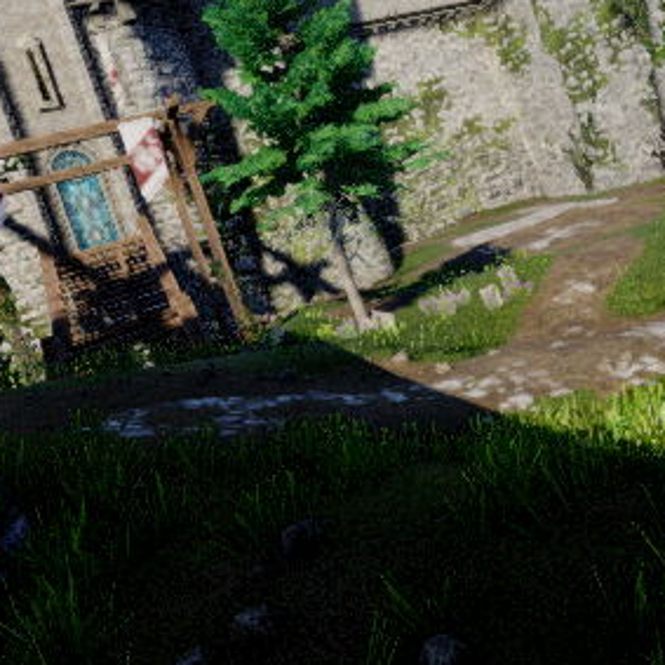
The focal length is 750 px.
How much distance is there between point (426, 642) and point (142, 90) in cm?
2923

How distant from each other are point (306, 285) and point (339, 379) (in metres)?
20.4

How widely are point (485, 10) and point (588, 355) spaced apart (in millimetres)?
39120

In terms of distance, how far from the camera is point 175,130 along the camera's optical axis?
67.3ft

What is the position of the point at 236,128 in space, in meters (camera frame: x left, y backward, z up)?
(3.97, -34.02, 9.16)

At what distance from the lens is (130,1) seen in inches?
1164

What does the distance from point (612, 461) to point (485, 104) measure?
43361 millimetres

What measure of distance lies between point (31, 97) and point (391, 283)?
14617mm

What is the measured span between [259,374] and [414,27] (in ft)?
120

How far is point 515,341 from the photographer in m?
14.5

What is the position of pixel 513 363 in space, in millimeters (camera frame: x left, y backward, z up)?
(-3106, -12479, -499)

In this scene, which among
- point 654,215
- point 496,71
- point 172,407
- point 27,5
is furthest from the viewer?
point 496,71

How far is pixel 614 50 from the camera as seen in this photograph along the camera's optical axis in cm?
3446

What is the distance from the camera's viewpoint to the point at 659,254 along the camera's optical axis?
51.6 feet

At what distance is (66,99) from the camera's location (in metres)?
29.3

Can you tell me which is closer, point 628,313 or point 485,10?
point 628,313

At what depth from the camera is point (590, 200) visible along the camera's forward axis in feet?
114

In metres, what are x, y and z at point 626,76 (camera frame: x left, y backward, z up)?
(-14.68, -34.35, 12.82)

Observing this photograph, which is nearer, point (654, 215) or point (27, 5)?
point (654, 215)

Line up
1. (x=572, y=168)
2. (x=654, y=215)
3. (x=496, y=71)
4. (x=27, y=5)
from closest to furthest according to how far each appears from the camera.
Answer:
(x=654, y=215) → (x=27, y=5) → (x=572, y=168) → (x=496, y=71)

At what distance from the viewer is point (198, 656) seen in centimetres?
447

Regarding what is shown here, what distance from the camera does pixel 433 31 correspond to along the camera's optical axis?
4430 centimetres
